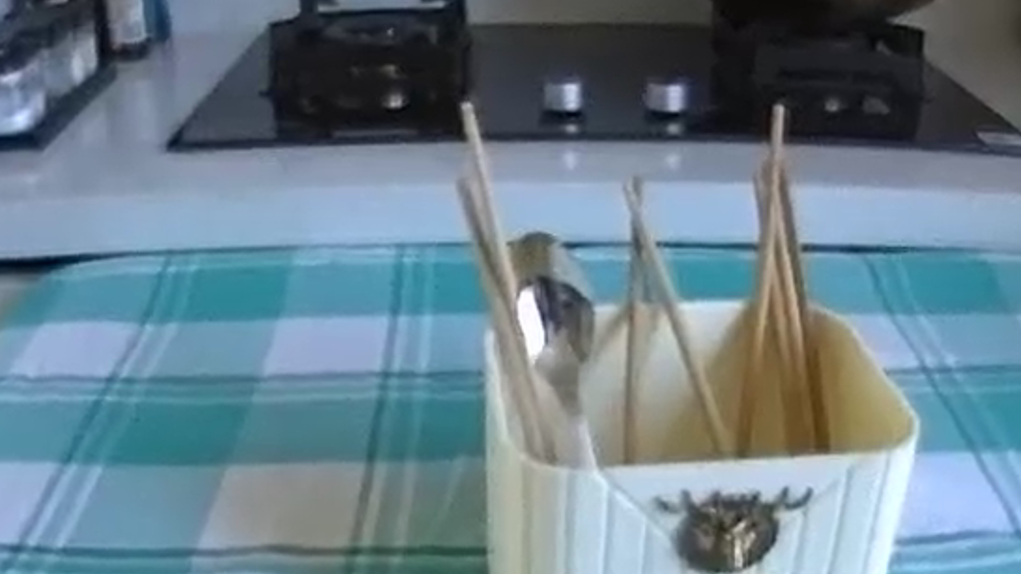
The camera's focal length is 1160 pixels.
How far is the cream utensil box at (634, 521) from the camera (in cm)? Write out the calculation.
Real size: about 16.2 cm
Opposite edges: (488, 538), (905, 492)
Size in the image = sqrt((905 - 488)^2 + (538 - 492)^2) = 420 px
Depth = focal length * real size / size in the image = 1160 * 16.2 / 420 = 44.7 cm
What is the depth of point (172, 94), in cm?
109.9
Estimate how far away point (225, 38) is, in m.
1.288
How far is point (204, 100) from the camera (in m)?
1.080
